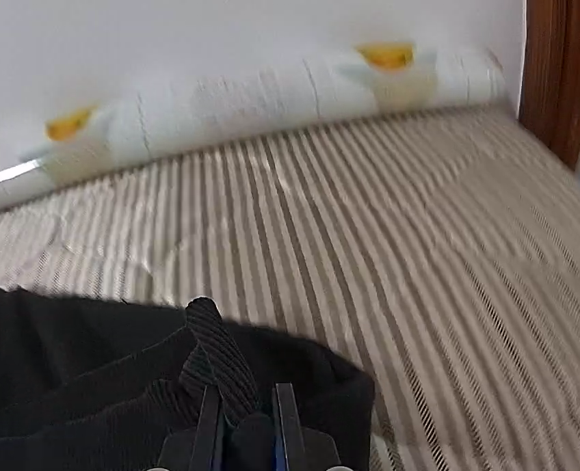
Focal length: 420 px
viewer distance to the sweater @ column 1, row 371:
15 cm
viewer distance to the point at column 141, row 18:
27 cm
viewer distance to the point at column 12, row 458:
12 cm
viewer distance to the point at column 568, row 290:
18 cm
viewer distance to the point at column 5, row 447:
12 cm
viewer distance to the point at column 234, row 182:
27 cm
